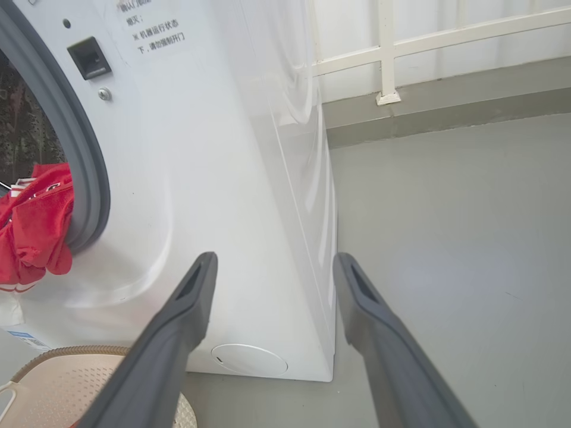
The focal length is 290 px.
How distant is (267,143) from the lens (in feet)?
0.618

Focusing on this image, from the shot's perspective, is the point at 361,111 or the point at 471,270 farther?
the point at 361,111

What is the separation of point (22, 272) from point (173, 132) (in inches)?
9.40

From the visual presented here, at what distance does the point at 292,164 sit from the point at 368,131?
0.638m

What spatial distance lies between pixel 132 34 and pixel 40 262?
0.241 m

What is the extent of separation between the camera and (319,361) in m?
0.347

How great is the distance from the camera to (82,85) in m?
0.176

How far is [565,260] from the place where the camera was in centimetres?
45.7

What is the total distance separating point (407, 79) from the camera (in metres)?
0.875

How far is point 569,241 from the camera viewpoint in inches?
18.75

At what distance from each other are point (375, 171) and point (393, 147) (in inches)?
4.31

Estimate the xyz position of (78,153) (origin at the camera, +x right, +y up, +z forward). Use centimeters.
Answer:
(-15.6, 4.6, 20.8)

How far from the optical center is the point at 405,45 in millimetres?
753

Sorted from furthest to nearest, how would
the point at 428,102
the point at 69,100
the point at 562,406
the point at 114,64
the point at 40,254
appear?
the point at 428,102, the point at 562,406, the point at 40,254, the point at 69,100, the point at 114,64

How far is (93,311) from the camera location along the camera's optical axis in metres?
0.331

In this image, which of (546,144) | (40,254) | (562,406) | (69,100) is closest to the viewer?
(69,100)

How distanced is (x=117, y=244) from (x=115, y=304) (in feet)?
0.280

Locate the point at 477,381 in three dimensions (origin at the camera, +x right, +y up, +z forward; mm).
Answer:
(235, -206, 365)

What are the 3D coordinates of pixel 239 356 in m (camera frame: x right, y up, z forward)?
(-0.058, -0.182, 0.367)

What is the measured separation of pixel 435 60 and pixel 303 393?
900 millimetres

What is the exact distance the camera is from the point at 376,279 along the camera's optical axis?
0.514m

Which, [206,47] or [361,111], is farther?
[361,111]

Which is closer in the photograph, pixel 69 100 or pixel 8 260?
pixel 69 100
